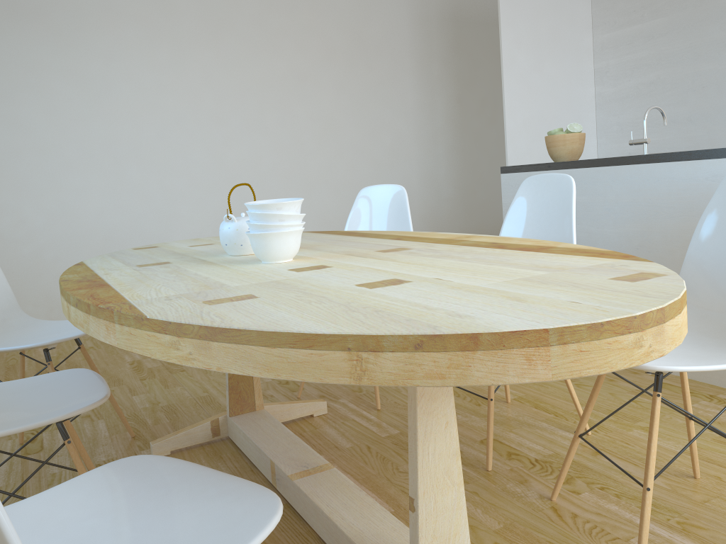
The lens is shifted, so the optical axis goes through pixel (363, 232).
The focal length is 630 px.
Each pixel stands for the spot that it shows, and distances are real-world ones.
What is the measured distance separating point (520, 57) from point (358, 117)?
154cm

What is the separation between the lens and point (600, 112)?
5079 millimetres

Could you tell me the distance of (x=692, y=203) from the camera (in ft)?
8.33

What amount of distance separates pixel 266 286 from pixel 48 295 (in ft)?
12.6

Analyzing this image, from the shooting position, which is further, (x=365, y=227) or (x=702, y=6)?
(x=702, y=6)

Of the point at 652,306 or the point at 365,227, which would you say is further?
the point at 365,227

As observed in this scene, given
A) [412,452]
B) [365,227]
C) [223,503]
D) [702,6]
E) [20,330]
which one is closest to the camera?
[223,503]

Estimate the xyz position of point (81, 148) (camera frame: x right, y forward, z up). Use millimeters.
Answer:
(-2033, 4527, 607)

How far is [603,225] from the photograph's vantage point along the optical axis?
294cm

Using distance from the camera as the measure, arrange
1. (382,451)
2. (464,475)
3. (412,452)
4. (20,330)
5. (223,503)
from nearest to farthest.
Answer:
(223,503), (412,452), (464,475), (382,451), (20,330)

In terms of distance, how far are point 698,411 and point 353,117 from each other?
12.8 ft

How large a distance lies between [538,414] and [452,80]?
14.1 ft

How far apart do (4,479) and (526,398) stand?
192cm

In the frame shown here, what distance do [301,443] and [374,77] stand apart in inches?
166

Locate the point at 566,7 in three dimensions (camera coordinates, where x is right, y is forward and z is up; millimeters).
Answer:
(1598, 4919, 1765)

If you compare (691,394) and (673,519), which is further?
(691,394)

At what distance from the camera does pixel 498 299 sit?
0.93 metres

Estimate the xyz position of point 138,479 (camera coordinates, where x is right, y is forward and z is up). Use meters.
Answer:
(-0.36, 1.00, -0.40)

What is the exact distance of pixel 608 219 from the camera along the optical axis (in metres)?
2.91

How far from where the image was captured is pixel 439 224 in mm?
6060

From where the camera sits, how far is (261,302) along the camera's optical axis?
1.04 metres

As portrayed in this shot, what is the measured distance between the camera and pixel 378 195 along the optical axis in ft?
9.84

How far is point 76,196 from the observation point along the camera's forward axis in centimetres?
453
